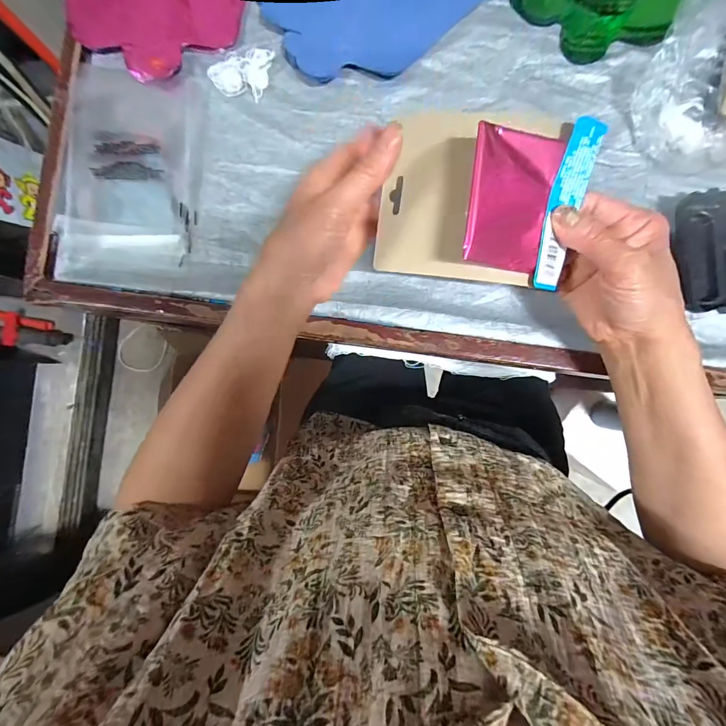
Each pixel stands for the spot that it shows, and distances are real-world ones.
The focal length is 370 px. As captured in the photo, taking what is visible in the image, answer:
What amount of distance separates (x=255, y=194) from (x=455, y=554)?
0.378 meters

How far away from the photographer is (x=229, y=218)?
1.280 ft

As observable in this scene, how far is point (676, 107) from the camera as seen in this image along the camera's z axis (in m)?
0.364

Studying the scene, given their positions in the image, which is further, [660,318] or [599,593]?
[660,318]

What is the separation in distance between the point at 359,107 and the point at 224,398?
33.0 cm

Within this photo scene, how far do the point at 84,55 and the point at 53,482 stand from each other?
3.385 ft

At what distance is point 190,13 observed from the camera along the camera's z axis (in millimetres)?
403

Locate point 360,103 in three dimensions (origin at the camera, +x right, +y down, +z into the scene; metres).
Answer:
(-0.003, -0.272, 0.387)

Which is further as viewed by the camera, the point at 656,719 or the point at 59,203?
the point at 59,203

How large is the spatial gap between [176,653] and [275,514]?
0.100 m

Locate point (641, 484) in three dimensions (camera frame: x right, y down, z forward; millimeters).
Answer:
(241, 105, 320)

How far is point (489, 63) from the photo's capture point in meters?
0.383

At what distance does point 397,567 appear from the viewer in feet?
0.708

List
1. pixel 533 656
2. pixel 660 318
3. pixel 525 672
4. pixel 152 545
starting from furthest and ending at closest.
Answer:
pixel 660 318, pixel 152 545, pixel 533 656, pixel 525 672

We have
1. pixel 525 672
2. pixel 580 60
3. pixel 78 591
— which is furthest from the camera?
pixel 580 60

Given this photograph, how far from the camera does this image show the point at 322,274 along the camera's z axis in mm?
282

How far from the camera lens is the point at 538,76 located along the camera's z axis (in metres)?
0.380

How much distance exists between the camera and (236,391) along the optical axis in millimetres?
278

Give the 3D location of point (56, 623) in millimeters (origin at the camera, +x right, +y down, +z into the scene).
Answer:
(-167, 142, 202)

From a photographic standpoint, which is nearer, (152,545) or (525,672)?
(525,672)

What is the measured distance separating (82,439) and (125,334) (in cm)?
31.9

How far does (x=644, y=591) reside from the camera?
227mm

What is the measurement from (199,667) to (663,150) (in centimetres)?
54.5
